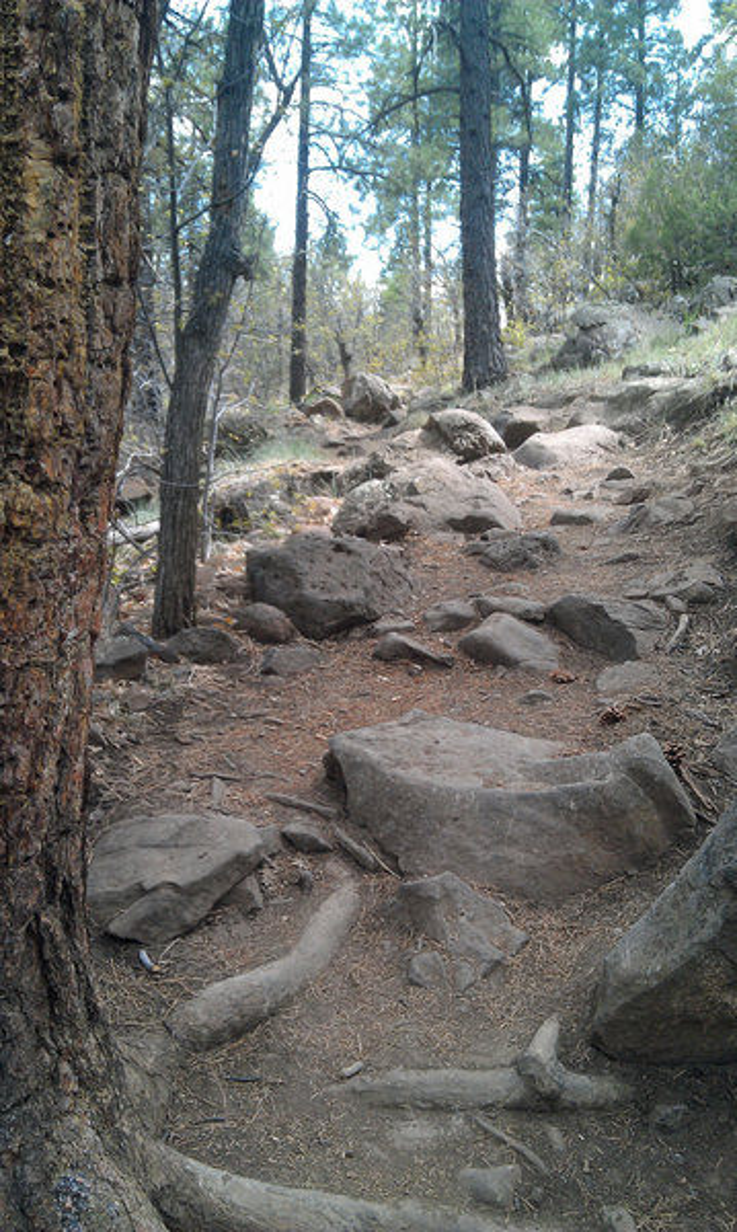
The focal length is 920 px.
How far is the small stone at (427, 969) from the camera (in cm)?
268.0
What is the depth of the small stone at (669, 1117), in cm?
211.5
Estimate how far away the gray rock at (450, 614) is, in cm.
529.7
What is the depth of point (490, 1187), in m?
1.98
